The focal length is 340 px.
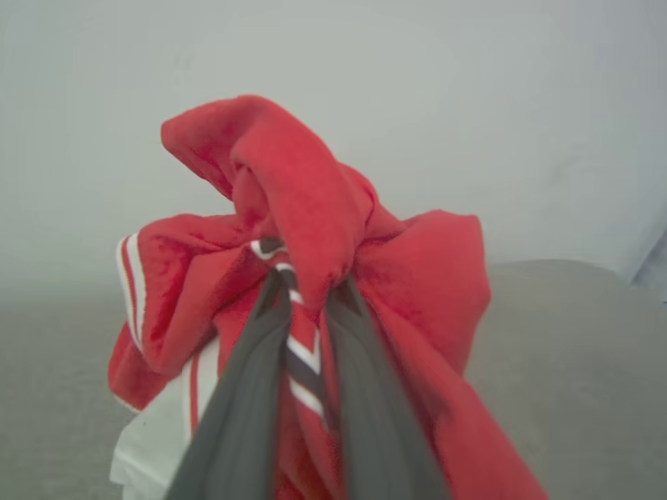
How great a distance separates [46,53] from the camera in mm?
373

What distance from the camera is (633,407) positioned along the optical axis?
0.339 meters

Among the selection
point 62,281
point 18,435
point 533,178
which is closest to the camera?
point 18,435

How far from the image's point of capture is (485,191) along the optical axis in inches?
25.77

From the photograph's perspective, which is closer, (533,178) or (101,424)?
(101,424)

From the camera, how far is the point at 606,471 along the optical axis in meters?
0.278

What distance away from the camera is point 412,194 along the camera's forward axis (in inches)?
24.12

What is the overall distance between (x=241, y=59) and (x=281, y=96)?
0.069 m

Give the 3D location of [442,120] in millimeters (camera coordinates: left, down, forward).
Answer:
(-180, -215, 558)

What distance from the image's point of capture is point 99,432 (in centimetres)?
25.1

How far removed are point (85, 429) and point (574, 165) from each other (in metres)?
0.858

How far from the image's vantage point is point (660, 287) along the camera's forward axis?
956mm

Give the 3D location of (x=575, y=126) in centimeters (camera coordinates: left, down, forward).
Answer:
(-45.8, -23.5, 63.4)

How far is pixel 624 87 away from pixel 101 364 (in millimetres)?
923

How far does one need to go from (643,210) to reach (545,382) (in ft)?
2.411

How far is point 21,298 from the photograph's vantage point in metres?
0.518

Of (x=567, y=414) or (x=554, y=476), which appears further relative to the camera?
(x=567, y=414)
